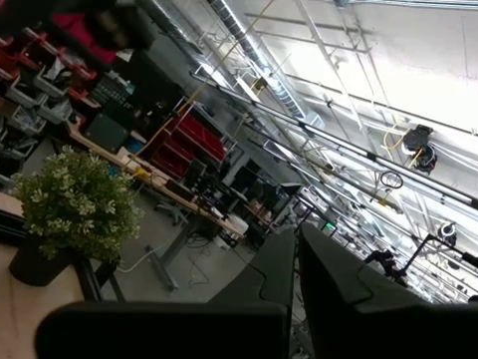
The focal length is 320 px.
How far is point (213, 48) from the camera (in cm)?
466.6
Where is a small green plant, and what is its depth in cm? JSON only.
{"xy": [76, 203], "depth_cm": 44.2}
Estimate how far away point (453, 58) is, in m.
2.700
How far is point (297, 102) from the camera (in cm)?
497.4
